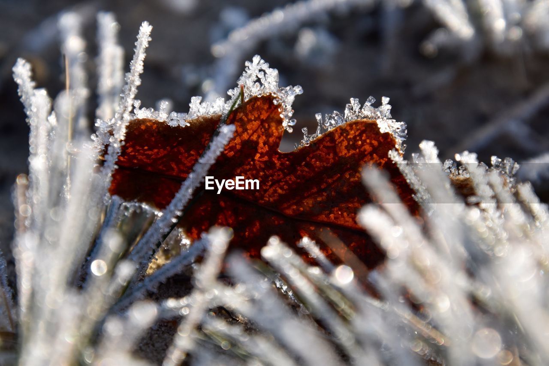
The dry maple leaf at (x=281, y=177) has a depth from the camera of 12.9 cm.
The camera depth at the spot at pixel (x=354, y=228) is 12.8 cm.
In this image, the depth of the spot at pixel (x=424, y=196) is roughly 12.0 cm.
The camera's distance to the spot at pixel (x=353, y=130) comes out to 12.3 cm.
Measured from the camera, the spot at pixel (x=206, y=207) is 13.1 cm away.
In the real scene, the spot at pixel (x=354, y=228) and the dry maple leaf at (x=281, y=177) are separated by 1.5 cm, point to point.
